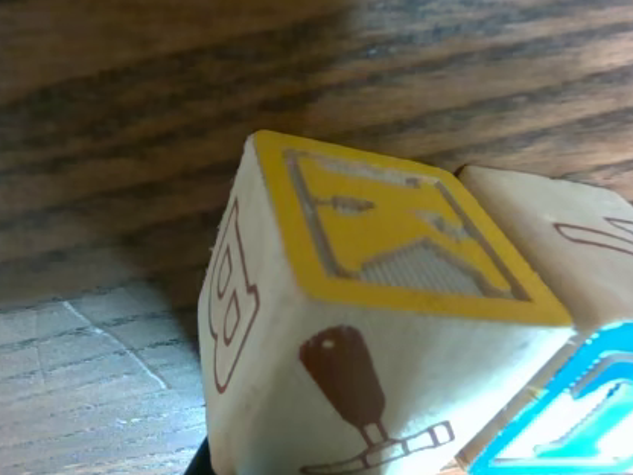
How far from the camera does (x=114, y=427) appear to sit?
0.300ft

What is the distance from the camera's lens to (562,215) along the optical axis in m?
0.066

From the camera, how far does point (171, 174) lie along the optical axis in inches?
2.42

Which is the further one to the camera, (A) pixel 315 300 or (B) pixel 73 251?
(B) pixel 73 251

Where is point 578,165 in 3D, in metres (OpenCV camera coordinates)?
(0.038, -0.011, 0.076)

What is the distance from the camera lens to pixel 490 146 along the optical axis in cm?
7.0

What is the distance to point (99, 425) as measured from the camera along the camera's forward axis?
9.0 centimetres

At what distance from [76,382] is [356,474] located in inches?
2.07

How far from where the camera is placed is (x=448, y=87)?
0.063 meters

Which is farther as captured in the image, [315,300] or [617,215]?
[617,215]

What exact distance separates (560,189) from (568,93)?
1.3 cm

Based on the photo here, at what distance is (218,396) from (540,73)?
2.20 inches

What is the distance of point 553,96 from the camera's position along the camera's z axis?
0.068 metres

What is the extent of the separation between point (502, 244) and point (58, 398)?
0.250 feet

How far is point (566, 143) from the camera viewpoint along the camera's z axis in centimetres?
7.3

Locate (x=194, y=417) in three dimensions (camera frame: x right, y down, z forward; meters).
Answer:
(-0.024, 0.036, 0.095)

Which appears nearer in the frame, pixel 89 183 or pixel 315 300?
pixel 315 300

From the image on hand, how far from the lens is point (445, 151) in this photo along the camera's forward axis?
69 millimetres

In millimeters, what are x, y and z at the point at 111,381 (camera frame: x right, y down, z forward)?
(-36, 25, 83)
